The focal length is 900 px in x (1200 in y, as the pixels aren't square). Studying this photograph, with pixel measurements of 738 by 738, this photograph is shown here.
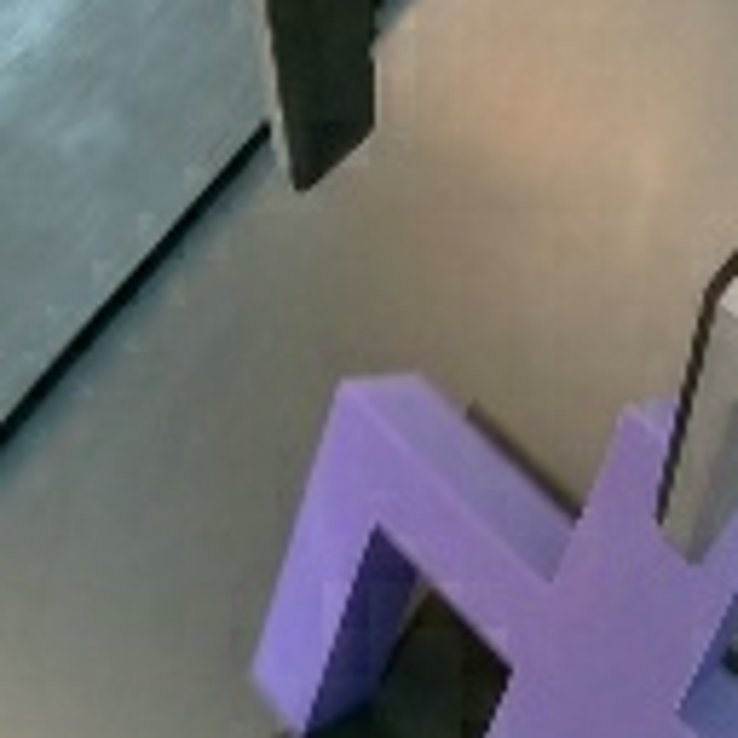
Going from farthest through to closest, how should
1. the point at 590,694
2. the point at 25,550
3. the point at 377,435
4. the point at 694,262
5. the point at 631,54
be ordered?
the point at 631,54
the point at 25,550
the point at 694,262
the point at 377,435
the point at 590,694

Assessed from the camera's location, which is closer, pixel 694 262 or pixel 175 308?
pixel 694 262

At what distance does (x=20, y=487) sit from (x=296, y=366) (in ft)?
0.33

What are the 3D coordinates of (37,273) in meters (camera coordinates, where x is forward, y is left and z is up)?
(0.322, 0.113, 0.024)

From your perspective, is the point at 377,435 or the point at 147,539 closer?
the point at 377,435

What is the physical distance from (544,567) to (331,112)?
0.266 ft

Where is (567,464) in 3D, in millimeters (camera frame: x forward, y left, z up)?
(269, -60, -22)

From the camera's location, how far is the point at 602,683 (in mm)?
170

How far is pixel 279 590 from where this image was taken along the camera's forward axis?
226 mm

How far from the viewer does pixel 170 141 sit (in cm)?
33.5

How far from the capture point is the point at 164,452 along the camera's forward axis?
30.7cm

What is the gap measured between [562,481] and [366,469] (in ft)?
0.29

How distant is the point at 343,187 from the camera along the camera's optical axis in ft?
1.09

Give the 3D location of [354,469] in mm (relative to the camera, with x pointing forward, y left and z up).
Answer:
(209, 3, -18)

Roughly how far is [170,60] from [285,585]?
17.2cm

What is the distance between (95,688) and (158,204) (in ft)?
0.43

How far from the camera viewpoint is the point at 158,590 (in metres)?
0.29

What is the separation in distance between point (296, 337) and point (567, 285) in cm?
9.2

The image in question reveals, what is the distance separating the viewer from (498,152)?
0.32 m

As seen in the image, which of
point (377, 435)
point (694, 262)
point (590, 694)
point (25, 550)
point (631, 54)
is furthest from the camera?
point (631, 54)

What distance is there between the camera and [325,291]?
1.040 ft

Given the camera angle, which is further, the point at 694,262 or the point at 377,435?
the point at 694,262

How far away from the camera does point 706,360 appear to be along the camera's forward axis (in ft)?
0.38
